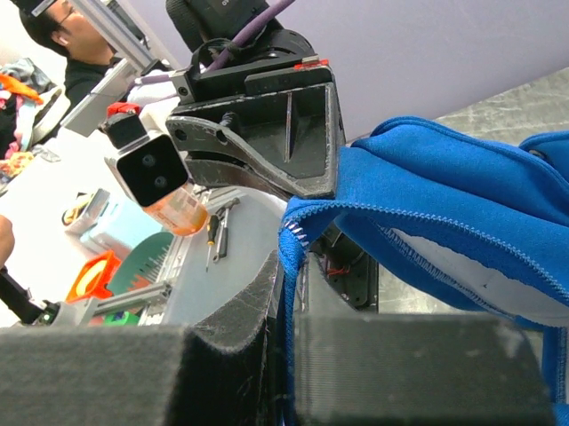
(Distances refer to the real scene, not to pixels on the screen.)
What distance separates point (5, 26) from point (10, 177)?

It's about 104.2 cm.

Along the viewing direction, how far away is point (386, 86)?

69.6 cm.

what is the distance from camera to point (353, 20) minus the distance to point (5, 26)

-209.4 cm.

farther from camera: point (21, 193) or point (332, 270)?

Point (21, 193) is the more distant one.

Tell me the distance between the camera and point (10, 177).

It's about 259.2 cm away.

